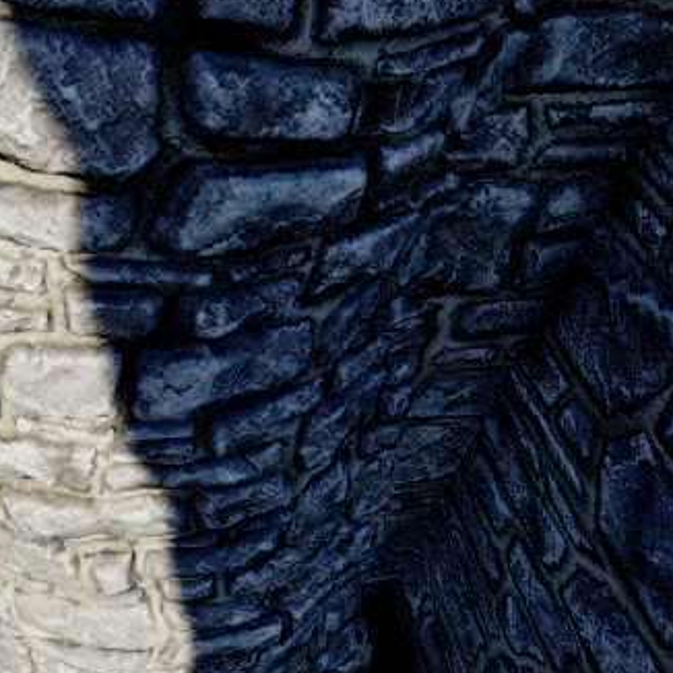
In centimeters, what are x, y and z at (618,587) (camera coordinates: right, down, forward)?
(137, 120, 383)

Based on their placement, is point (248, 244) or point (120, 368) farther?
point (120, 368)

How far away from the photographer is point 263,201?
2.22 metres

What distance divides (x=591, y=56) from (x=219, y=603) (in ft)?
11.6

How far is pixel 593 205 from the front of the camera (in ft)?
11.3

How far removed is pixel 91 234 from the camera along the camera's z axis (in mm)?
2142

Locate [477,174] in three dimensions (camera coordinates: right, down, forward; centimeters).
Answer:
(63, -76, 306)

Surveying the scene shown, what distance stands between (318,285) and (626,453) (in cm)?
181

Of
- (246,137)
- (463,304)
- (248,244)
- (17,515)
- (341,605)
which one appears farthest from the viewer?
(341,605)

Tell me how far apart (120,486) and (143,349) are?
2.55ft

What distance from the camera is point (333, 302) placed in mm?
3018

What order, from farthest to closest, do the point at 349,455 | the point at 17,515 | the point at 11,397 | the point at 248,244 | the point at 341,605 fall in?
the point at 341,605
the point at 349,455
the point at 17,515
the point at 11,397
the point at 248,244

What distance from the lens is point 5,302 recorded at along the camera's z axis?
2301mm

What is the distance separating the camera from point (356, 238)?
9.04 feet

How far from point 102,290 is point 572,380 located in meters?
2.64

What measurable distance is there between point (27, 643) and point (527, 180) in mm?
4015

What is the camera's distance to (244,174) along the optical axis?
2.14 meters

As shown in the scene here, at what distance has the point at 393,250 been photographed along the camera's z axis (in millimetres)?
3065

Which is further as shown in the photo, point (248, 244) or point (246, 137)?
point (248, 244)

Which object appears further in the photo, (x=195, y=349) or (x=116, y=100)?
(x=195, y=349)

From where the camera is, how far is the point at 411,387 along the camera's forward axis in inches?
165

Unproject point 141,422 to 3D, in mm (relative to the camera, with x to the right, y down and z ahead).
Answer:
(-851, 353, 2863)

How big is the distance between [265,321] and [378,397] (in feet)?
4.80
